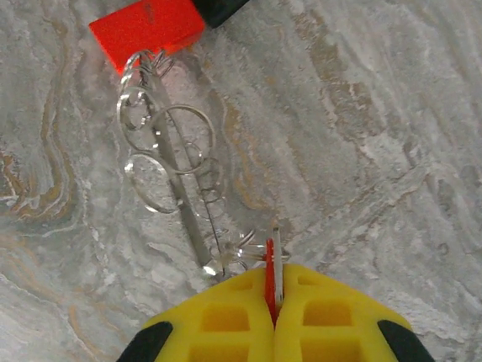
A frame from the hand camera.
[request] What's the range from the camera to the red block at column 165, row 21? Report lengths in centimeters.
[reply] 19.5 cm
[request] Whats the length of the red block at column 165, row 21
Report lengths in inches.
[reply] 2.3 in
